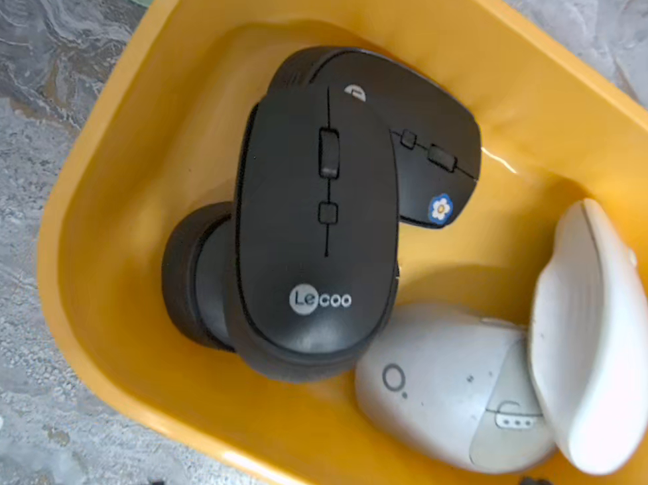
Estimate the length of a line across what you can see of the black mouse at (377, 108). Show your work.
Real span: about 8.9 cm
Edges: (315, 47), (469, 198)
Apparent span = sqrt((469 - 315)^2 + (198 - 47)^2) = 216 px
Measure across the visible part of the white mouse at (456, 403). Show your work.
Real span: about 5.8 cm
Edges: (440, 459), (482, 318)
Apparent span = sqrt((482 - 440)^2 + (459 - 318)^2) = 147 px
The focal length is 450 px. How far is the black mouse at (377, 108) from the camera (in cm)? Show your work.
Distance from the camera = focal length * real span / apparent span = 450 * 8.9 / 216 = 18.5 cm
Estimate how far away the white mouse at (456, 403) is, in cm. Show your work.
Distance from the camera = focal length * real span / apparent span = 450 * 5.8 / 147 = 17.8 cm
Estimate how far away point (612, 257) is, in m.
0.178
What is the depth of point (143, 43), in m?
0.128
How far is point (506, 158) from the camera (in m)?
0.217
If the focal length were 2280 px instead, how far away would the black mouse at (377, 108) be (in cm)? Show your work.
Distance from the camera = focal length * real span / apparent span = 2280 * 8.9 / 216 = 93.9 cm
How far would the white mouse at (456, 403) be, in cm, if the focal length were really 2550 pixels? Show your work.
Distance from the camera = focal length * real span / apparent span = 2550 * 5.8 / 147 = 100.6 cm
